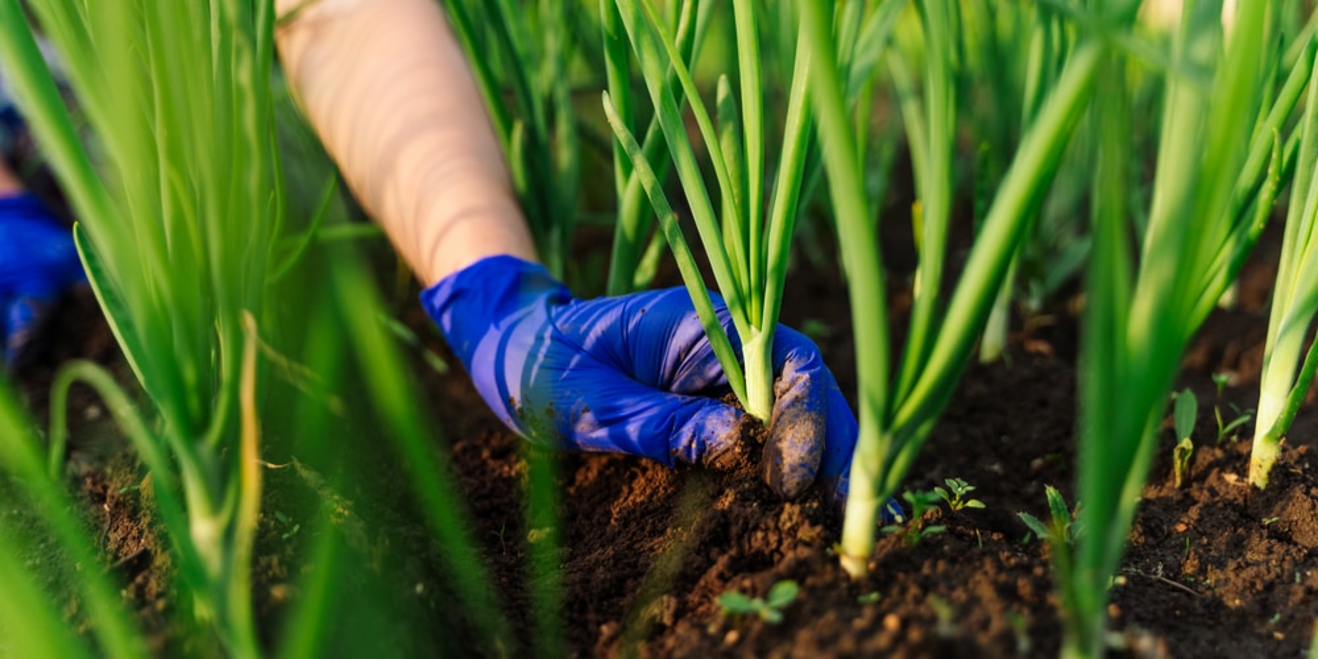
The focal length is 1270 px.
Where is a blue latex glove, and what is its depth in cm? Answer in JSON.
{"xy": [631, 374], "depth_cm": 51.0}
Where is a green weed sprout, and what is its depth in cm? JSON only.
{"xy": [1184, 434], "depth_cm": 49.6}
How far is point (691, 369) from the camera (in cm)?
49.2
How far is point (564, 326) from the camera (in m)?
0.508
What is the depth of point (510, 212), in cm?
57.9
